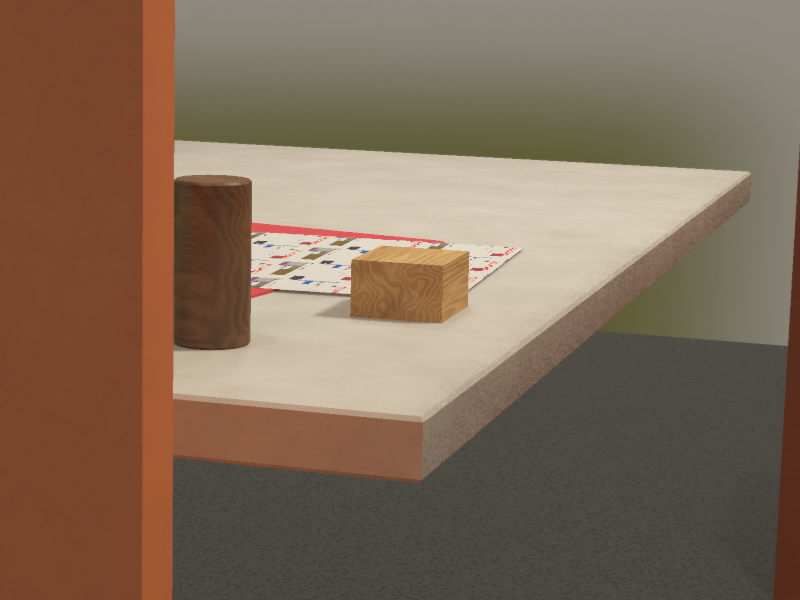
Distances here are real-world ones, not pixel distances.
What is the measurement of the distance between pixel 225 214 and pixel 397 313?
0.445 ft

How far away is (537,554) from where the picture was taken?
3.551 m

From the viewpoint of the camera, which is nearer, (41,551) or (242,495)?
(41,551)

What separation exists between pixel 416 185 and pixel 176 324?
0.695m

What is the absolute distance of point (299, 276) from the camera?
1.152 m

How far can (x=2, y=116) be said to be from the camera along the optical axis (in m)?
0.522

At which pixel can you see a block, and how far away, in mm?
[409,284], 1029 mm

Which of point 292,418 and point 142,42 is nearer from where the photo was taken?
point 142,42

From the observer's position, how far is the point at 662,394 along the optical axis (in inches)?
191.79

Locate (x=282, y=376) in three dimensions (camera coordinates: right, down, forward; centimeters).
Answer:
(-5.2, 3.4, 89.2)

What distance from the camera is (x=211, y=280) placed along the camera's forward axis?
939mm

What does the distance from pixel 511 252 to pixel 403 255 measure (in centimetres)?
22.1

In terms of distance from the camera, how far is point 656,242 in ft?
4.405

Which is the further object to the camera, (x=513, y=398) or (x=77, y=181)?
(x=513, y=398)

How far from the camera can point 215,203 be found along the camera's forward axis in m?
0.933

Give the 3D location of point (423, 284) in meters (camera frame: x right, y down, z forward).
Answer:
(0.012, -0.008, 1.027)

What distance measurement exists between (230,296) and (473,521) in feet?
9.326

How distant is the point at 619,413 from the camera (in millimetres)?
4659
